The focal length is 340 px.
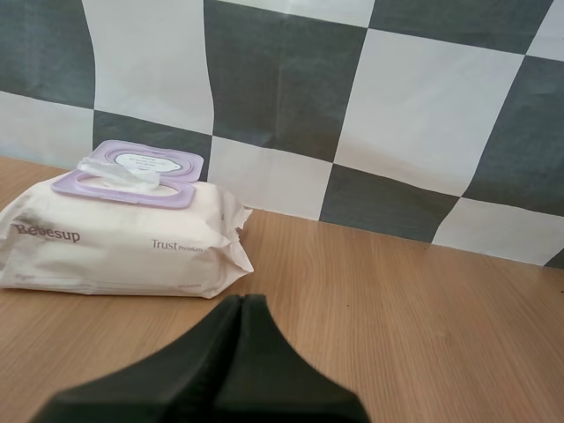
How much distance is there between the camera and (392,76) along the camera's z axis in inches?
13.70

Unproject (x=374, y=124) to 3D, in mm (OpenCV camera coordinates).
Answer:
(100, -101, 381)

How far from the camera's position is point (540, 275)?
0.44 m

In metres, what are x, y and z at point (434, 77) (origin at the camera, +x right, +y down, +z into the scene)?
(0.153, -0.140, 0.346)

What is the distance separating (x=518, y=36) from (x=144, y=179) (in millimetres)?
372

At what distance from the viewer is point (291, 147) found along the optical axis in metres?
0.42

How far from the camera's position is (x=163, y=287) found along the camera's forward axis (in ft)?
0.93

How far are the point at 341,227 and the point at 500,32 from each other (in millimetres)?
269

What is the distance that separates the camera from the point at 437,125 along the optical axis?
1.227 feet

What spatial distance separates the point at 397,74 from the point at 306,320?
0.26 meters

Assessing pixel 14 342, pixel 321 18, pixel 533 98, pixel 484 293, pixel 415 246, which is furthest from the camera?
pixel 415 246

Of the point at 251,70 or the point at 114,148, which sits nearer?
the point at 114,148

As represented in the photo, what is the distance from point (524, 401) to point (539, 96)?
29.3 cm

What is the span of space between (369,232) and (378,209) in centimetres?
3.5

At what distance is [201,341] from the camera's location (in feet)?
0.25

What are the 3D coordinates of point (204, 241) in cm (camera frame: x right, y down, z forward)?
(-6.1, 2.1, 26.3)

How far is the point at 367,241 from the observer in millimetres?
439

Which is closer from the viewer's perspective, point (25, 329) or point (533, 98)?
point (25, 329)

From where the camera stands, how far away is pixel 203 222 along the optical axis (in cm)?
27.3

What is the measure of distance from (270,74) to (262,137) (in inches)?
3.17

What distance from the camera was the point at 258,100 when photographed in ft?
1.27

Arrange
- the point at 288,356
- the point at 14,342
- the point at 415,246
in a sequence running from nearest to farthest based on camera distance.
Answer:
1. the point at 288,356
2. the point at 14,342
3. the point at 415,246

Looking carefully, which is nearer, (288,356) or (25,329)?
(288,356)
